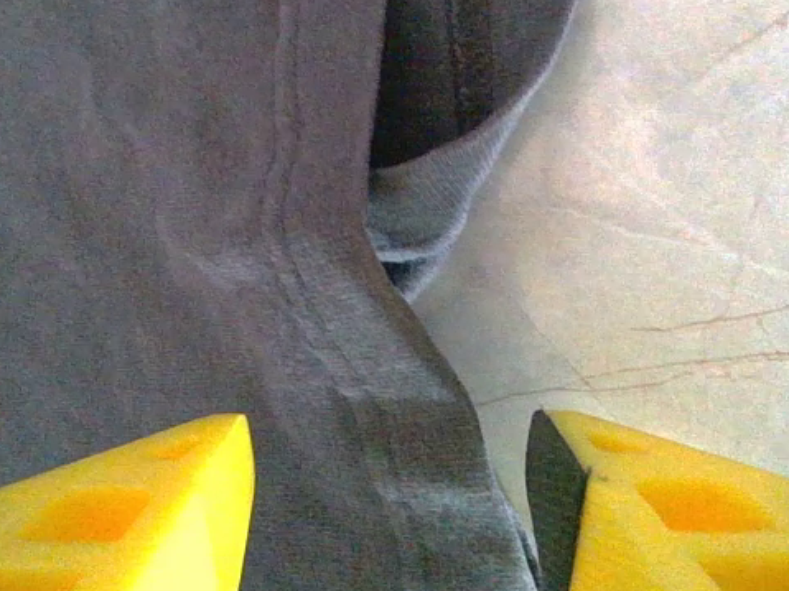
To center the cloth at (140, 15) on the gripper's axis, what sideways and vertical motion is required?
5 cm left, then 5 cm up
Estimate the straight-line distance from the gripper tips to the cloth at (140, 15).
9 cm
